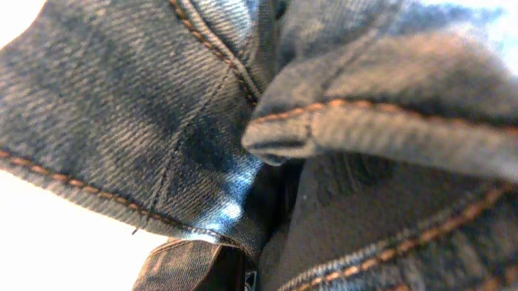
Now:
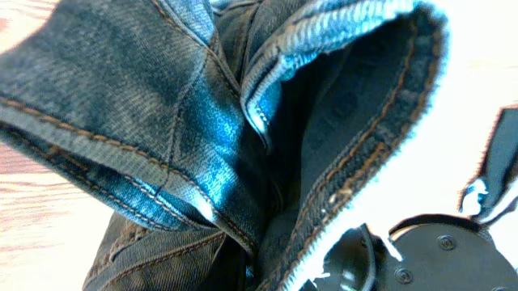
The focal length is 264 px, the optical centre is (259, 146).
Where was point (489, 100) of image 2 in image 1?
out of view
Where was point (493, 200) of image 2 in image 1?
out of view
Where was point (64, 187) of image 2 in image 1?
hidden
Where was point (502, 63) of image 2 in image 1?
out of view
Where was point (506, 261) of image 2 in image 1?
out of view
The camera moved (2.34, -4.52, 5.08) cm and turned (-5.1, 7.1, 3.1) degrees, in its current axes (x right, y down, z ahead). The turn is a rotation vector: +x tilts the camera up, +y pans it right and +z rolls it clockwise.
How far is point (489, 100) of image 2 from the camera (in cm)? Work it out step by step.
Match in image 1: out of view, so can't triangulate
Depth ≈ 36.1 cm
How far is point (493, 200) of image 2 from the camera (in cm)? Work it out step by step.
Match in image 1: out of view, so can't triangulate
Depth ≈ 41.1 cm
